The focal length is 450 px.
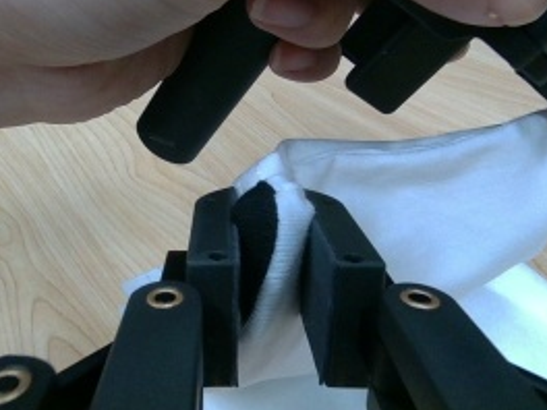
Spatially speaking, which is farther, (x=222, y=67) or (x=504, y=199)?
(x=504, y=199)

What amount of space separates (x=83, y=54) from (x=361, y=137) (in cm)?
27.8

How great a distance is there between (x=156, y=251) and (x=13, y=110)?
7.45 inches

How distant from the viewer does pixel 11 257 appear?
0.854 ft

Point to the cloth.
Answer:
[425, 197]

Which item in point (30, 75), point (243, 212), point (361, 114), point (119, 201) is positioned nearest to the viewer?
point (30, 75)

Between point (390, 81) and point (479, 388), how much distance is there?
6.3 centimetres

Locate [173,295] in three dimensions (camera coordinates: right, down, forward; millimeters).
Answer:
(-20, 18, 87)

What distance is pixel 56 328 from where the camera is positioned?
22.5 centimetres

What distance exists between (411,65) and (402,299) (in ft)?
0.16

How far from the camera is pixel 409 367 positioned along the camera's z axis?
7.6cm

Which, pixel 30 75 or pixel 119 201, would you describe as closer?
pixel 30 75

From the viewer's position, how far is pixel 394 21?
96 mm

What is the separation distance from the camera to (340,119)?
1.136 feet

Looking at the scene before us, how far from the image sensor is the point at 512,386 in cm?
6.8

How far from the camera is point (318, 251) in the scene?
104mm

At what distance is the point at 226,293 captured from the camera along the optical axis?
9.2 centimetres

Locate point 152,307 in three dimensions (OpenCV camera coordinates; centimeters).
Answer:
(-2.3, 1.9, 8.2)
